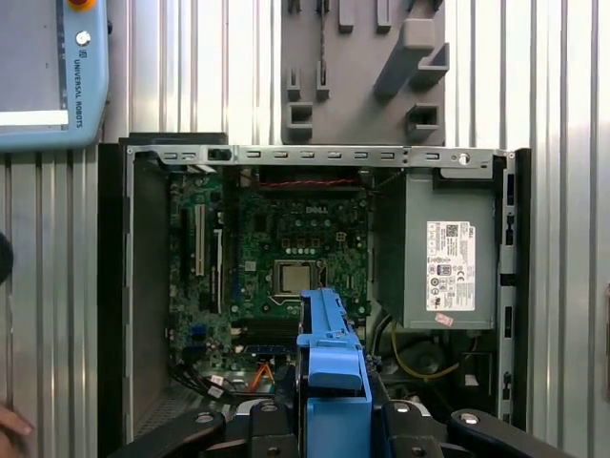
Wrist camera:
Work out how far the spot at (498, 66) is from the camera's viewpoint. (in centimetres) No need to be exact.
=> 48 centimetres.
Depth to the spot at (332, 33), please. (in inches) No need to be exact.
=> 18 inches.
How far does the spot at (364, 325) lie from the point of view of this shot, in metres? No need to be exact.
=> 0.46 metres.
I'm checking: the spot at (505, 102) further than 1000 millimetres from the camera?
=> No.
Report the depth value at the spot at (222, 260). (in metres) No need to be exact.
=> 0.39 metres.
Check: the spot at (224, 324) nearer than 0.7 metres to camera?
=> Yes.
